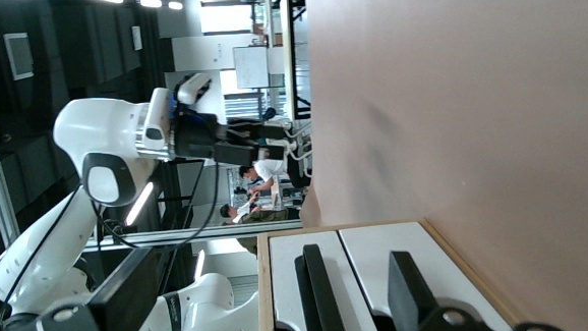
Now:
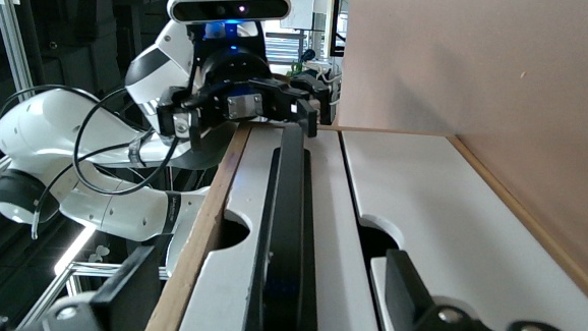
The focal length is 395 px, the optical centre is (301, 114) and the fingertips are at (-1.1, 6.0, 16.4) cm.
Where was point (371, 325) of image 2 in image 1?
out of view
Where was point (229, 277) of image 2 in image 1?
out of view
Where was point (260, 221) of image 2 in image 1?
[306, 327]
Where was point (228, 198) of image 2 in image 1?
[275, 310]
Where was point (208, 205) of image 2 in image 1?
[263, 320]
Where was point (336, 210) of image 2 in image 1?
[354, 307]
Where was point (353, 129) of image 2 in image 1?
[347, 227]
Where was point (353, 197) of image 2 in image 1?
[363, 292]
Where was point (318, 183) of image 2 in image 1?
[336, 285]
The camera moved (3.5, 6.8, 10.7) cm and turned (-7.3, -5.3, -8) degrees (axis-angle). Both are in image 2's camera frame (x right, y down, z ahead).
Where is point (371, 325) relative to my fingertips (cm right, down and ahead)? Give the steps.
Match in image 1: out of view, so can't triangulate
Estimated depth ~ 15.6 cm
Right of the camera = (x - centre x) * depth / focal length = (371 - 301) * 15.6 / 395 = 2.8 cm
Down from the camera = (y - centre y) * depth / focal length = (325 - 114) * 15.6 / 395 = 8.3 cm
Offset = (right, down, depth) - fingertips = (2.8, 8.3, 15.6) - (-1.1, 6.0, 16.4) = (3.9, 2.3, -0.8) cm
Between the fingers? no
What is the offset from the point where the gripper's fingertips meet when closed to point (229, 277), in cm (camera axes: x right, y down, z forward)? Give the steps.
Match in image 1: out of view, so can't triangulate
Estimated depth ~ 17.8 cm
Right of the camera = (x - centre x) * depth / focal length = (229 - 301) * 17.8 / 395 = -3.2 cm
Down from the camera = (y - centre y) * depth / focal length = (277 - 114) * 17.8 / 395 = 7.3 cm
Offset = (right, down, depth) - fingertips = (-3.2, 7.3, 17.8) - (-1.1, 6.0, 16.4) = (-2.1, 1.3, 1.4) cm
Between the fingers? maybe
